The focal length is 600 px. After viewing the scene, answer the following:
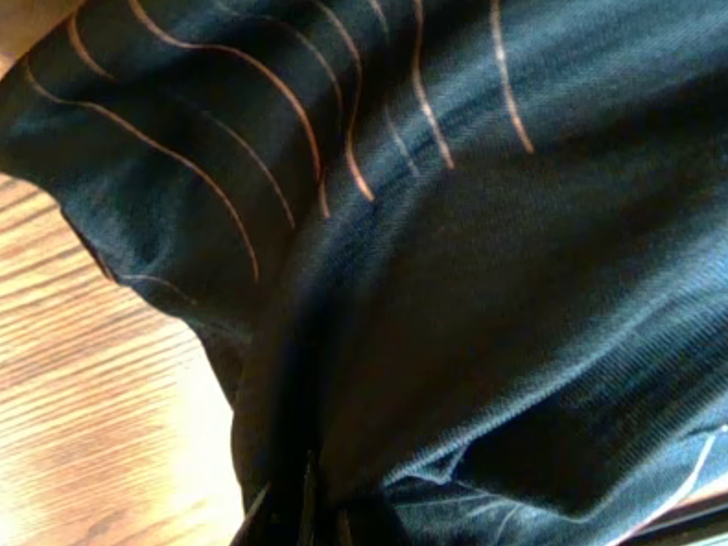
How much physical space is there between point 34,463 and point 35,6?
0.15 meters

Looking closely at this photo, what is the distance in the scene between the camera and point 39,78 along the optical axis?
0.10 metres

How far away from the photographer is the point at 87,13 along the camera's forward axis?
0.311 ft

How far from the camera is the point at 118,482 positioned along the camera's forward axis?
21.0 cm

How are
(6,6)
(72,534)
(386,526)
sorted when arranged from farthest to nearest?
(72,534), (6,6), (386,526)

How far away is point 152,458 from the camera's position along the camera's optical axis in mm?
203

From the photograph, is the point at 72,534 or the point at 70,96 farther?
the point at 72,534

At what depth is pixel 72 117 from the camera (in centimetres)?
10.5

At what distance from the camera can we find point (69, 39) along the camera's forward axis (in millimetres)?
96

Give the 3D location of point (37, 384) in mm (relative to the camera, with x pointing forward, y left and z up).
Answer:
(163, 92, -32)

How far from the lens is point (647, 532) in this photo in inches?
13.50

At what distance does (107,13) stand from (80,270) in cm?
6.6

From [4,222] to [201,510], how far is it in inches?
6.14

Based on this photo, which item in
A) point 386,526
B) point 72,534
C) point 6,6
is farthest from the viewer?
point 72,534

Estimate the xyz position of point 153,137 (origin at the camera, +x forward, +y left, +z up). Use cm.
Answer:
(11.0, 3.9, 2.5)

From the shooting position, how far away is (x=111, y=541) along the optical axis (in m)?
0.24

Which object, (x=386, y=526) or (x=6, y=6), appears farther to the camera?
(x=6, y=6)

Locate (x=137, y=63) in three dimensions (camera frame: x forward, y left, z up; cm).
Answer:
(9.9, 3.9, 3.6)

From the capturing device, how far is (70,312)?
5.79 inches

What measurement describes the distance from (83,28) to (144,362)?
0.322 ft

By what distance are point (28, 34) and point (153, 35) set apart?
0.02m

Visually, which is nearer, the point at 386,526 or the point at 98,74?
the point at 386,526
